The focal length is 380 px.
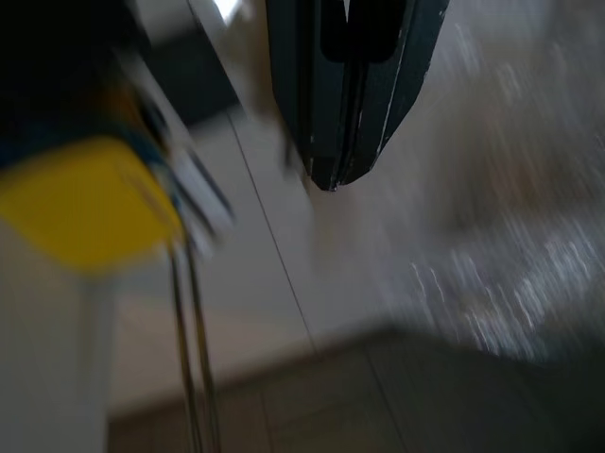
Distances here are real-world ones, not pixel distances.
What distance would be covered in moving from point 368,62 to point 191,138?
0.81m

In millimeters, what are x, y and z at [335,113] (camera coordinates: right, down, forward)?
(6, -24, 75)

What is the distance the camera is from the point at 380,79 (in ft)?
0.23

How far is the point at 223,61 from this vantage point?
75.5 cm

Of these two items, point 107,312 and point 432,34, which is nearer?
point 432,34

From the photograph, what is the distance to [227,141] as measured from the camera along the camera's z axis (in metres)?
0.85

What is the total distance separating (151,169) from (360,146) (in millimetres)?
550

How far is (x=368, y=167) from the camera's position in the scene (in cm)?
9.2

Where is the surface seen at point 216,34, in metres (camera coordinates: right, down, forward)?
(-0.170, -0.387, 0.723)

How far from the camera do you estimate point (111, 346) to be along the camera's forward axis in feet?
2.40

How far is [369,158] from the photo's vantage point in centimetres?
8.8

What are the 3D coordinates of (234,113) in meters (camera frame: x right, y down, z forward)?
(-0.148, -0.259, 0.809)

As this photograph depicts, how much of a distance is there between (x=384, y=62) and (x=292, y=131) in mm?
25

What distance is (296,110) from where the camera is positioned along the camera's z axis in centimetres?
7.6

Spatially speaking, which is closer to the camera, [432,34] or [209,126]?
[432,34]

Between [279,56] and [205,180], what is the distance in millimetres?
839

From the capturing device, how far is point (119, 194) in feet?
1.84

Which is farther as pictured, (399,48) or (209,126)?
(209,126)

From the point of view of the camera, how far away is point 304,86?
7.1 cm
